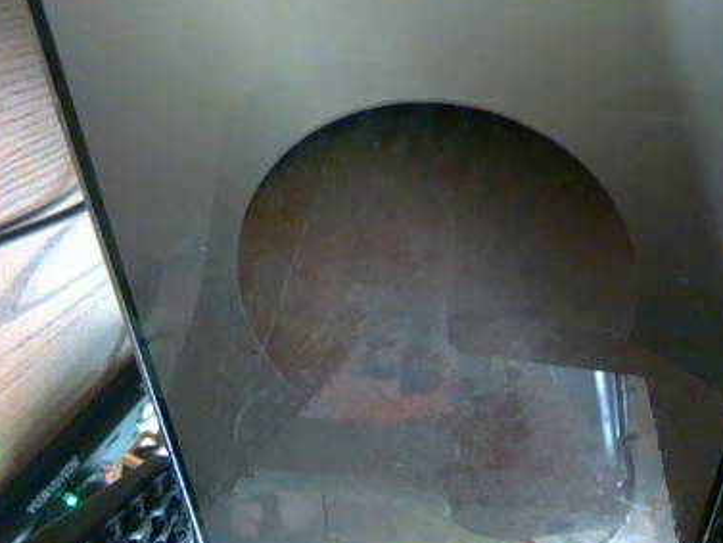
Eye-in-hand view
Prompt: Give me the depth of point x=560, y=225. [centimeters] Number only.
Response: 7

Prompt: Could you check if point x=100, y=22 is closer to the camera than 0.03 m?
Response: no

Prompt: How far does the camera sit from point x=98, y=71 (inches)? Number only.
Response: 3

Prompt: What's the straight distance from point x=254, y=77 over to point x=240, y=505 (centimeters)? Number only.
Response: 7

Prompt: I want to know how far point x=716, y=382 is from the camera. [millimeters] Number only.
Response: 74

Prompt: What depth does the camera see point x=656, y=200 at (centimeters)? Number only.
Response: 7

